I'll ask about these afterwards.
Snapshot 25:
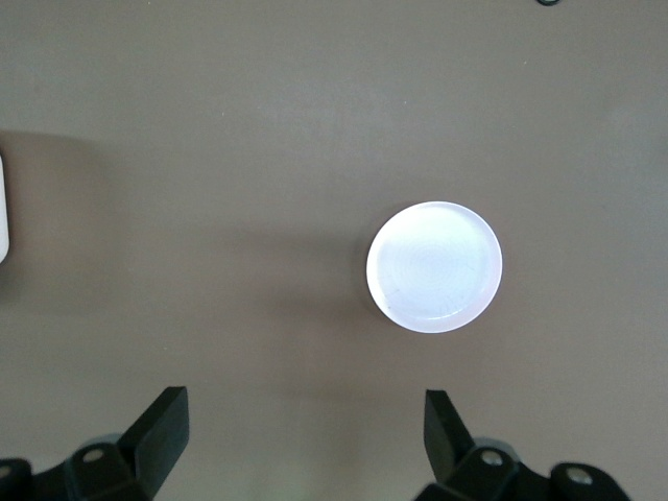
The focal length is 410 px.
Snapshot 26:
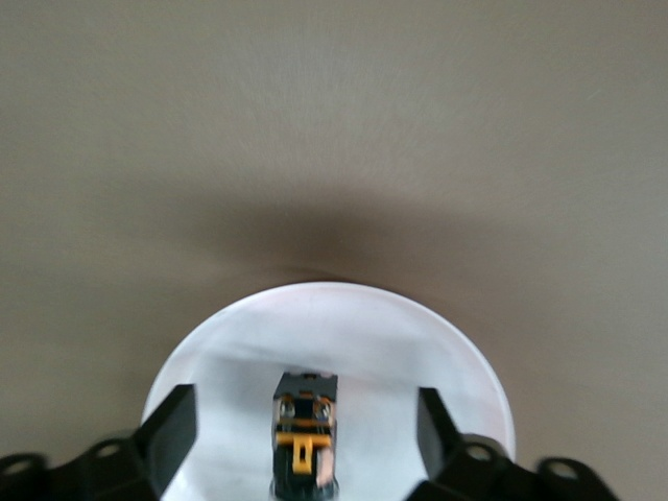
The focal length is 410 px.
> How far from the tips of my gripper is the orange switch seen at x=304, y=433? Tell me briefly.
The distance from the fingertips to the orange switch seen at x=304, y=433 is 23 mm.
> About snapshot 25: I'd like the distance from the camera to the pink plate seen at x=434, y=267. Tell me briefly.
The pink plate seen at x=434, y=267 lies at roughly 566 mm from the camera.
